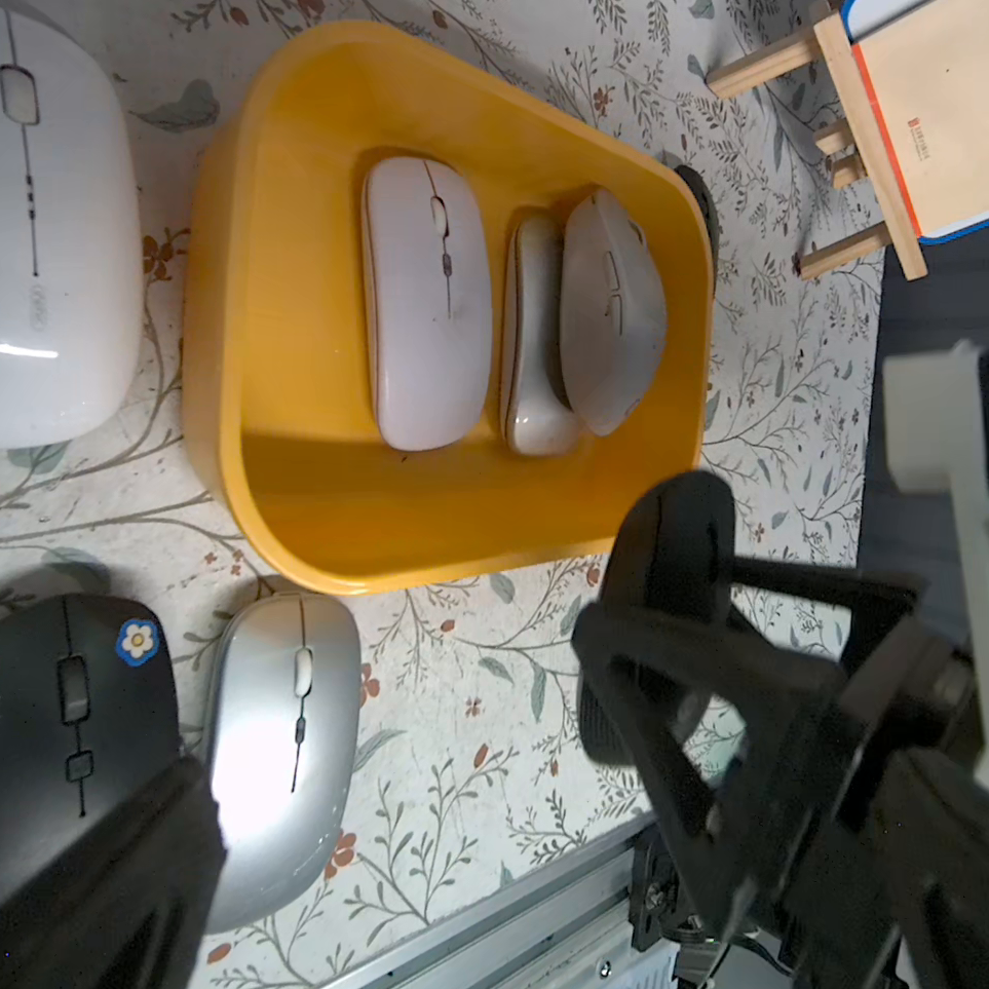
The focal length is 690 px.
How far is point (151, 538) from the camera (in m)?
0.23
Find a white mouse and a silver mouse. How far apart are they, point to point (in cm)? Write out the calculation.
White mouse: pixel (425, 263), depth: about 25.7 cm
Silver mouse: pixel (281, 734), depth: about 23.7 cm
Offset across the image: about 16.2 cm
Depth offset = 25.7 - 23.7 = 2.0 cm
Total distance = sqrt(offset across the image^2 + depth offset^2) = sqrt(16.2^2 + 2.0^2) = 16.3 cm
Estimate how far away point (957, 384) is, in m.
0.15
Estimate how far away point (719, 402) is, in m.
0.49
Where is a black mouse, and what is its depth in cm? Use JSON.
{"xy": [62, 734], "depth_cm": 18.9}
